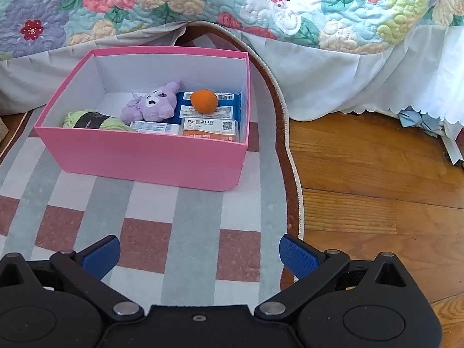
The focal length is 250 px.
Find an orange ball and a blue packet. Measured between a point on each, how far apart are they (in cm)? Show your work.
Orange ball: at (204, 101), depth ≈ 38.4 cm
Blue packet: at (227, 108), depth ≈ 40.0 cm
Offset across the image ≈ 3.9 cm
Depth offset = 40.0 - 38.4 = 1.6 cm
Straight-line distance = √(offset across the image² + depth offset²) = √(3.9² + 1.6²) = 4.2 cm
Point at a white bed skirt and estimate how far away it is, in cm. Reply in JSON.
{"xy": [333, 83], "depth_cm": 36.2}
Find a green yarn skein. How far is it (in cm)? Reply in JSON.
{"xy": [90, 121], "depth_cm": 32.3}
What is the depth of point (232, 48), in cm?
39.3
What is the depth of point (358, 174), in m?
0.381
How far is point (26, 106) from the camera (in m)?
0.437
